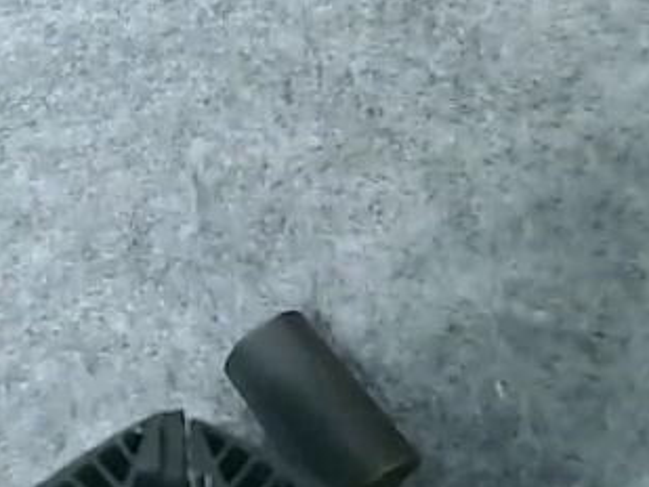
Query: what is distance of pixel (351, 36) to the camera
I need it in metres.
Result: 0.211 metres.
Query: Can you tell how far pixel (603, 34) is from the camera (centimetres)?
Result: 20.7 centimetres.
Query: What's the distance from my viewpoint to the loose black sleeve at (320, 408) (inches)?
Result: 6.2 inches.
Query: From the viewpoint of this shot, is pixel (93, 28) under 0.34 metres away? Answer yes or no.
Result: Yes.
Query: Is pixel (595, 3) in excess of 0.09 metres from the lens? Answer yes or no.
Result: Yes.
